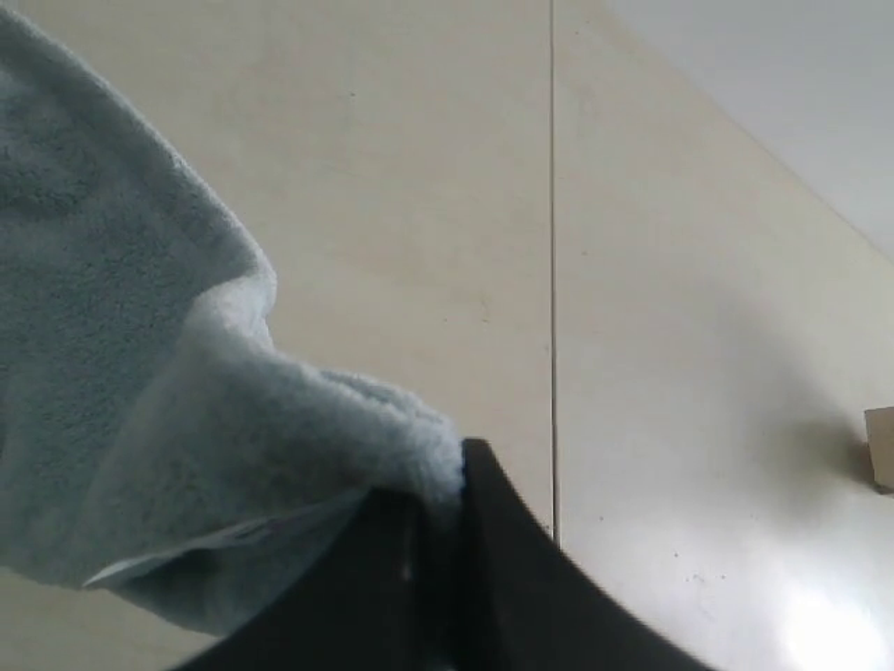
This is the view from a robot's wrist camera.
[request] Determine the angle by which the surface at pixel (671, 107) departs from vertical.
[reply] Approx. 90 deg.
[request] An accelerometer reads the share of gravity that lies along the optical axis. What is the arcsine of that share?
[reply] Approx. 46 deg.
